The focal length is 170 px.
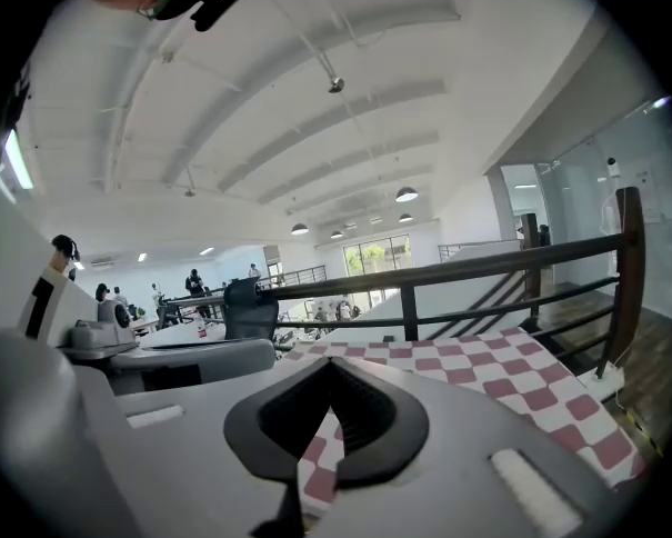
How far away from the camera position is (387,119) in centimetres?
254.9

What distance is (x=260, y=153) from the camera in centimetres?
298.5

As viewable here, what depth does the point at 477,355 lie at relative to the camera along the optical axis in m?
0.413

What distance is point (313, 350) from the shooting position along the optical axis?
702mm

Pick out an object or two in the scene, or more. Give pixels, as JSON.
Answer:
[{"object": "cloth", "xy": [510, 374]}]

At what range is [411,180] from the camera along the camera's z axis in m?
4.393

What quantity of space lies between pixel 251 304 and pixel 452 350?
93.2cm

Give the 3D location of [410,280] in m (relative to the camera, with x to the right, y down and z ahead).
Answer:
(0.306, 0.047, 0.658)

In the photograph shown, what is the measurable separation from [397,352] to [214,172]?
445.1cm

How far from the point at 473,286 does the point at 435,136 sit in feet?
11.470

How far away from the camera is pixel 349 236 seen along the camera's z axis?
19.520ft

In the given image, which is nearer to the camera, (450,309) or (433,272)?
(433,272)

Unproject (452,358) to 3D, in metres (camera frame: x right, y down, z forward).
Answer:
(0.380, 0.288, 0.444)

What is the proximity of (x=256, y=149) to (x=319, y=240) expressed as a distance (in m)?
3.777

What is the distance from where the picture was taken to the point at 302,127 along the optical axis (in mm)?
2661

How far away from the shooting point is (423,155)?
350.4 cm

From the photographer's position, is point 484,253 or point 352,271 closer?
point 484,253

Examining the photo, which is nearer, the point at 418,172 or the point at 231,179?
the point at 231,179
